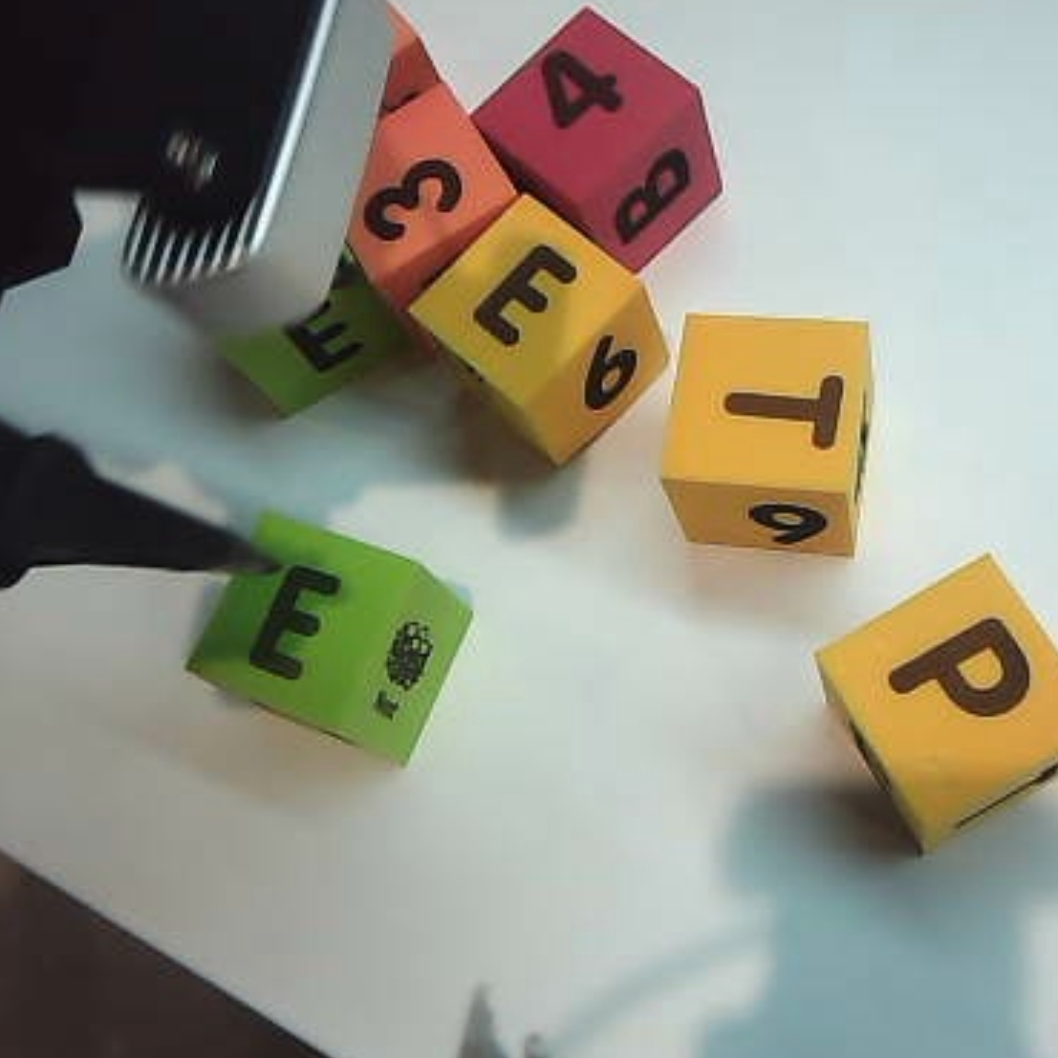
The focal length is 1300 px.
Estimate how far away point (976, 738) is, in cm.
30.9
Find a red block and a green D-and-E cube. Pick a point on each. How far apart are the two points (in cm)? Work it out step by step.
Red block: at (600, 130), depth ≈ 38.5 cm
Green D-and-E cube: at (345, 637), depth ≈ 35.0 cm
Offset in the image plane ≈ 16.3 cm
Depth offset = 38.5 - 35.0 = 3.5 cm
Distance = √(offset in the image plane² + depth offset²) = √(16.3² + 3.5²) = 16.7 cm
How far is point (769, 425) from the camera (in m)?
0.345
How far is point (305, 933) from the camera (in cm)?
37.8
